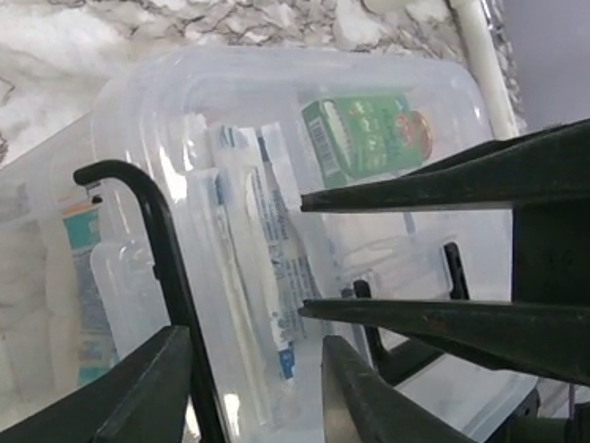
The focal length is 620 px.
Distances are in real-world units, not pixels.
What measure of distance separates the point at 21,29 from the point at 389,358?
0.218 metres

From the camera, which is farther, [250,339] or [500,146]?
[500,146]

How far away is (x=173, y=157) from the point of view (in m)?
0.170

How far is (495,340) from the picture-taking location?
6.31 inches

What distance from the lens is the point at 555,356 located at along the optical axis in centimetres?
15.4

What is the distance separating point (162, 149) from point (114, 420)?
94 millimetres

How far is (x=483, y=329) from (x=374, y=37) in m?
0.424

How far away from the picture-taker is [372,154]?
254mm

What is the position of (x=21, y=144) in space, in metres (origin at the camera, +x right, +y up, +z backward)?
(-0.120, 0.034, -0.271)

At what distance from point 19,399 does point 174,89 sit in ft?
0.513

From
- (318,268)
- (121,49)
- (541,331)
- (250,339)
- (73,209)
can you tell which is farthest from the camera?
(121,49)

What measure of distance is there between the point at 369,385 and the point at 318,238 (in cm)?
11.0

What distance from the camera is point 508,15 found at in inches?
33.94

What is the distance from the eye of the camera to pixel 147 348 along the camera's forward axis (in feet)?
0.411

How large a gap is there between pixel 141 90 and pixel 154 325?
0.203 feet

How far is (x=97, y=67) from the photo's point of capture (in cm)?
31.2

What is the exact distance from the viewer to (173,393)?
119 millimetres

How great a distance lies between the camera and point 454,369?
0.260m

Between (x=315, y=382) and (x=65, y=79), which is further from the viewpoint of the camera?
(x=65, y=79)

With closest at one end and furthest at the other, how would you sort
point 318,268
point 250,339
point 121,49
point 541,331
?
point 541,331 < point 250,339 < point 318,268 < point 121,49

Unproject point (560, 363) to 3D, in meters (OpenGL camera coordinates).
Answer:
(0.066, -0.035, -0.154)

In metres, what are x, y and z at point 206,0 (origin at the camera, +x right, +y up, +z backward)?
(-0.054, 0.133, -0.384)
